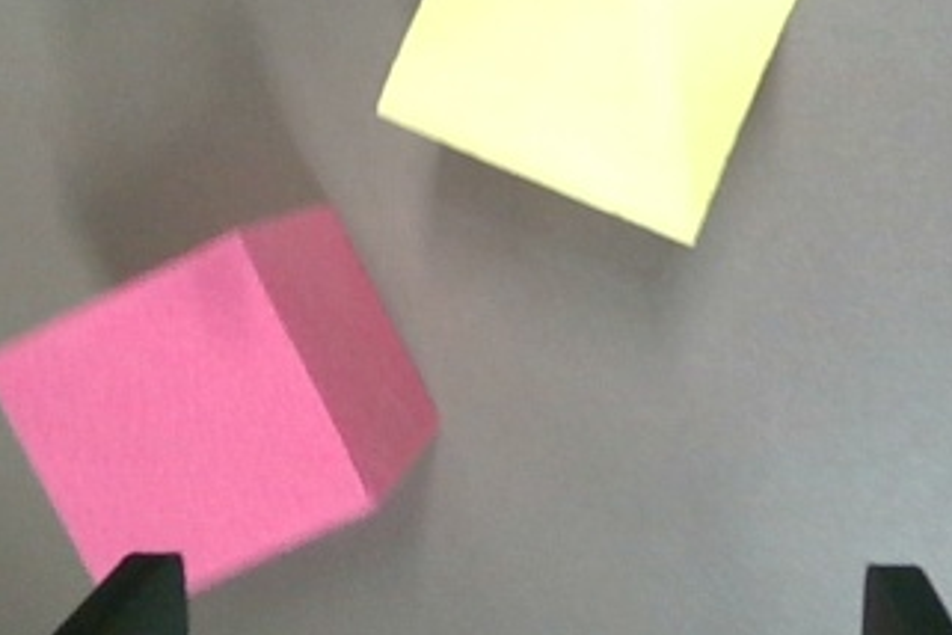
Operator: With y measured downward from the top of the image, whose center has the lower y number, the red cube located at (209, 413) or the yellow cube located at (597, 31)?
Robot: The yellow cube.
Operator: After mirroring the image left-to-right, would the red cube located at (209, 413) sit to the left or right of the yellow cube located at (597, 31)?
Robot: Right.
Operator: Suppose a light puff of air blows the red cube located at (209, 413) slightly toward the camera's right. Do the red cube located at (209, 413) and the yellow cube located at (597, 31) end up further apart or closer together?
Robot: Closer together.
